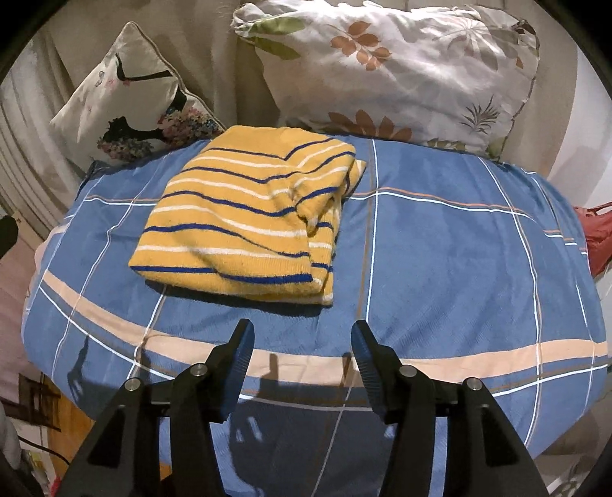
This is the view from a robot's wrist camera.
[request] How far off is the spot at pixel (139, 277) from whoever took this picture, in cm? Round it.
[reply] 24 cm
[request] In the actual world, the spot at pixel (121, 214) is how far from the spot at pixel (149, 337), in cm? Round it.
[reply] 25 cm
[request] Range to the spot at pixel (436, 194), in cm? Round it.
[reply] 27 cm
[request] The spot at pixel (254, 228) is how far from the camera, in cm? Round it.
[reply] 20 cm
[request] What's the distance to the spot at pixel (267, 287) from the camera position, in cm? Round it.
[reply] 17 cm
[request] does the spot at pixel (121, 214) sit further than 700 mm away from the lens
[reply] No
